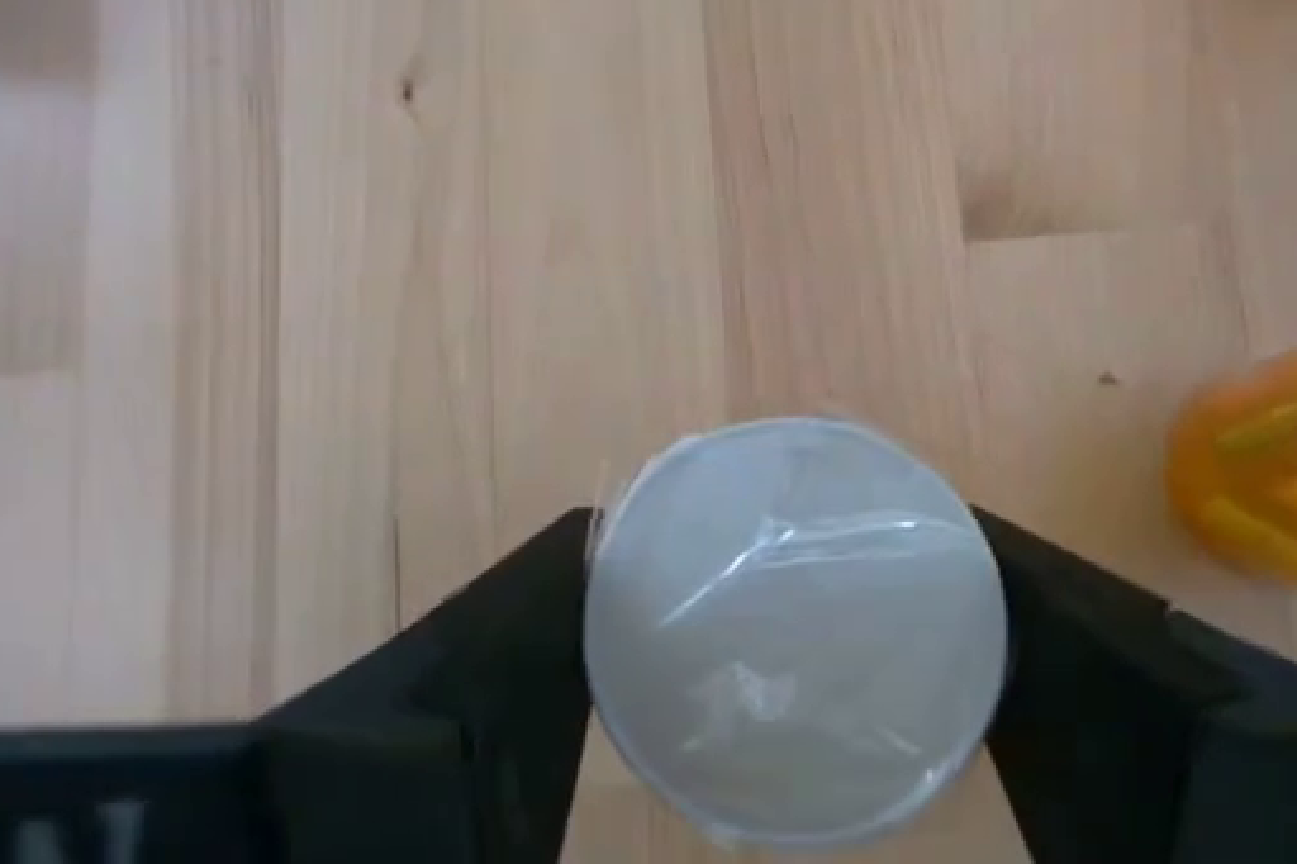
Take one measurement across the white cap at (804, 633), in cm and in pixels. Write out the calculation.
Physical span ≈ 4.3 cm
Edge pixels: (586, 633), (1004, 633)
Span in the image = 1004 − 586 = 418 px
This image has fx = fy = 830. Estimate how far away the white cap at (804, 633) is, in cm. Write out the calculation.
Distance = focal length × physical span / span in the image = 830 × 4.3 / 418 = 8.5 cm
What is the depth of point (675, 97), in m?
0.168
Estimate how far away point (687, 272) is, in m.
0.162
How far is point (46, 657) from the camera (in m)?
0.169
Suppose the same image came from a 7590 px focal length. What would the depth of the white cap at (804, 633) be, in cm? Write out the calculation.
Distance = focal length × physical span / span in the image = 7590 × 4.3 / 418 = 78.1 cm
